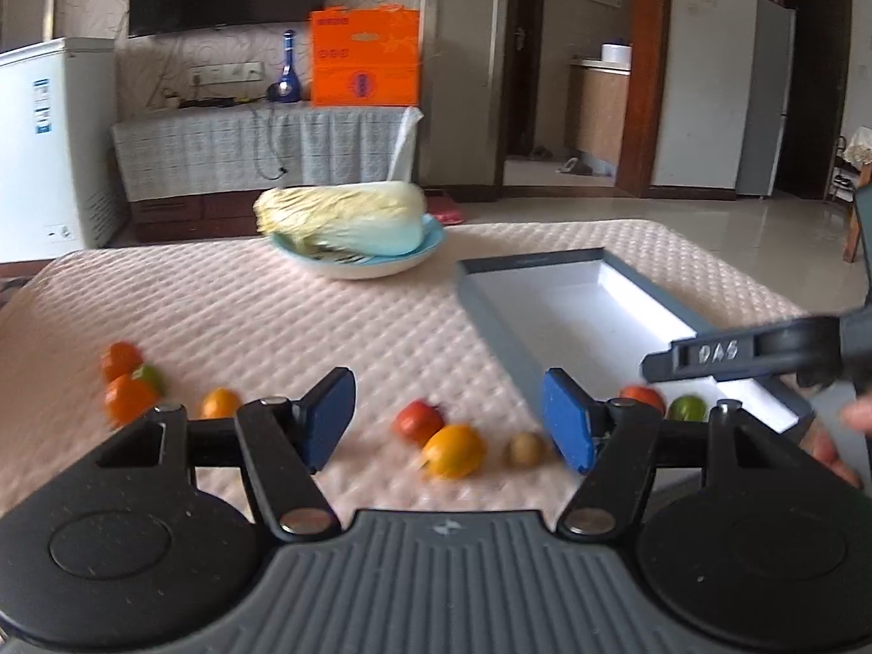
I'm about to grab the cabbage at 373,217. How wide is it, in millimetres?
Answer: Best guess: 74 mm.
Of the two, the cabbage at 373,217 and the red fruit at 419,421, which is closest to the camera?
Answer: The red fruit.
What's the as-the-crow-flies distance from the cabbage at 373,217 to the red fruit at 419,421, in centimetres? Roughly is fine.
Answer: Just about 29 cm.
